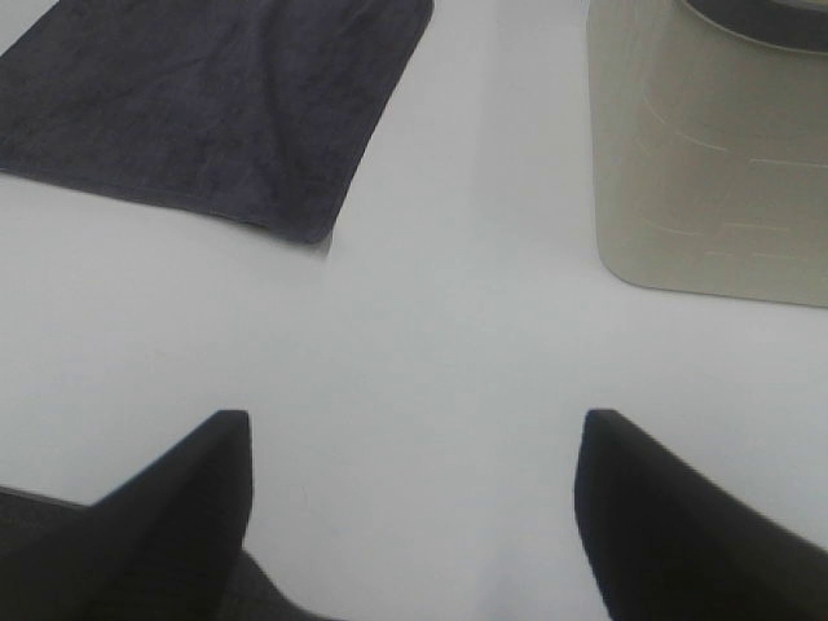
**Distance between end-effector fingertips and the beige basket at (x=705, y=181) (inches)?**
Roughly 10.4 in.

